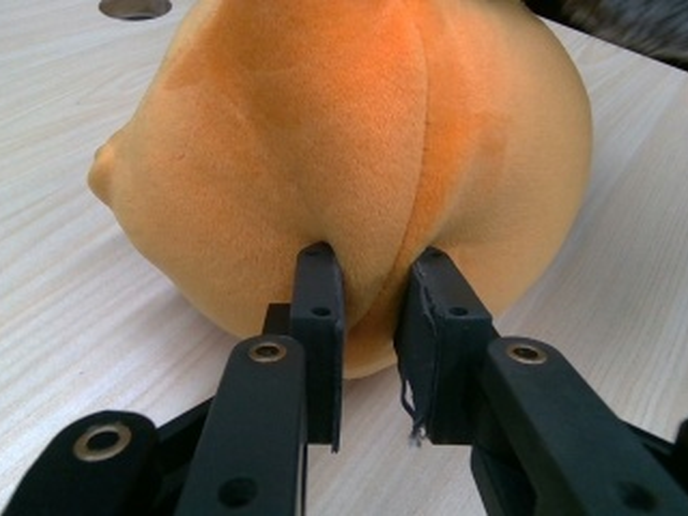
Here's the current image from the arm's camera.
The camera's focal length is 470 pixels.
distance from camera to the orange plush toy at (x=347, y=138)? Report lengths in inches. Round it.
Answer: The camera is 3 inches from the orange plush toy at (x=347, y=138).
Can you tell how far pixel (x=325, y=370) is from the camera? Report lengths in inches. Round it.
Answer: About 3 inches.
the camera and pixel (x=345, y=450) more than 10 inches apart? Answer yes or no.
Answer: no
